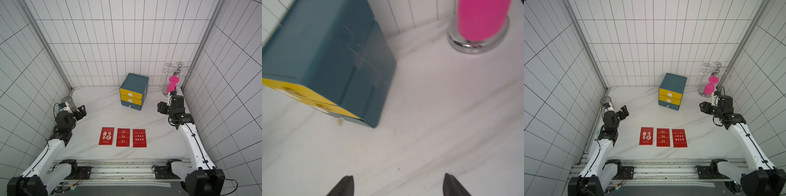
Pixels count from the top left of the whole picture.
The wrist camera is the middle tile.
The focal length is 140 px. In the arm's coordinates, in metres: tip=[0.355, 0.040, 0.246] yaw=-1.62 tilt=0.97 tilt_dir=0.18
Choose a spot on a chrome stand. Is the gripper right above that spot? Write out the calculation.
Chrome stand: at (480, 47)
Going straight down, the gripper lands at: (432, 181)
Error right in the image ≈ 0.154 m
Error up in the image ≈ 0.290 m
Image right, in the arm's axes = (cos(yaw), sin(yaw)) = (cos(-1.62), sin(-1.62)) = (-0.049, -0.999)
Image up, in the arm's axes = (-sin(yaw), cos(yaw)) = (0.999, -0.049)
Move = error right × image right + error up × image up = 0.154 × (-0.049, -0.999) + 0.290 × (0.999, -0.049) = (0.282, -0.168) m
Goal = tip + move = (0.355, 0.040) + (0.282, -0.168) = (0.637, -0.128) m
Distance to move = √(0.282² + (-0.168)²) = 0.328 m
Lined up (within 0.02 m)? 0.328 ≥ 0.02, so no
